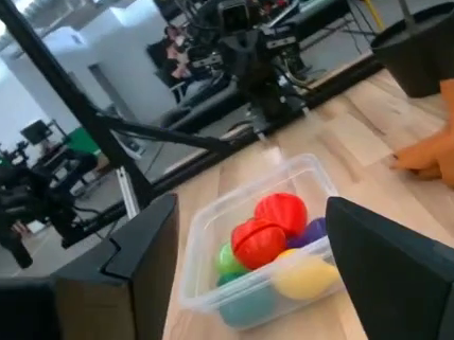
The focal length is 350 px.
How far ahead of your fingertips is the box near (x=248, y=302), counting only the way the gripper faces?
13.5 cm.
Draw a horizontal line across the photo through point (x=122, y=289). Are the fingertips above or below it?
Above.
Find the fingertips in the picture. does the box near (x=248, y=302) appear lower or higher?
Lower.
